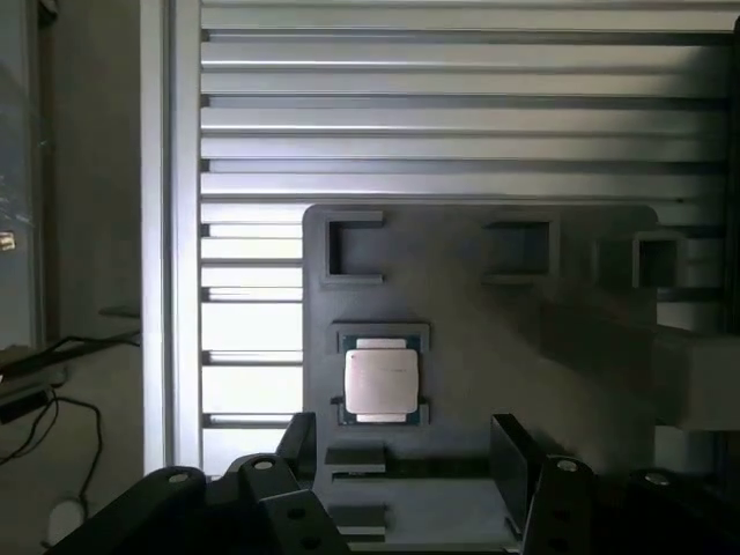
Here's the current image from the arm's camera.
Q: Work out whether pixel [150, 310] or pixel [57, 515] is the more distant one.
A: pixel [57, 515]
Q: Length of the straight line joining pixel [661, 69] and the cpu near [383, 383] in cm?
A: 25.5
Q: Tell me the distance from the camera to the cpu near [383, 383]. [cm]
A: 26.0
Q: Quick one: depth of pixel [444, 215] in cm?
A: 27.3
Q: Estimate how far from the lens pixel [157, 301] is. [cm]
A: 27.9
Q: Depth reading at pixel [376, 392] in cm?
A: 26.0
